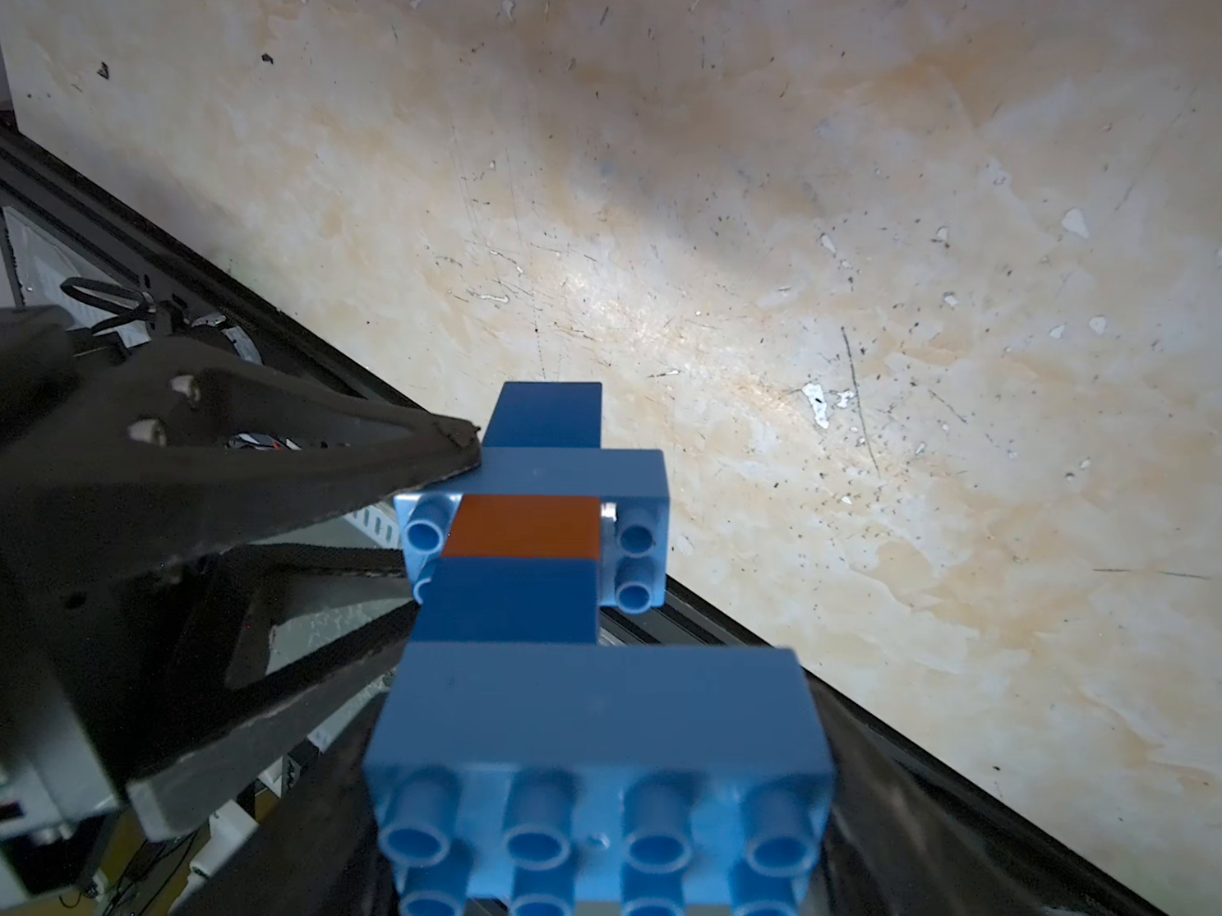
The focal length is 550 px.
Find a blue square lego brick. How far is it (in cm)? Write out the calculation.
Pixel: (604, 774)
Opposite edges: (366, 775), (832, 782)
Size in the image = √((832 − 366)² + (782 − 775)²) = 466 px
Actual size ≈ 6.3 cm
Distance from the camera = focal length × actual size / size in the image = 550 × 6.3 / 466 = 7.4 cm
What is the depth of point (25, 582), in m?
0.091
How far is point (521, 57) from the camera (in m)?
0.246
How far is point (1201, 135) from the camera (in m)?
0.169
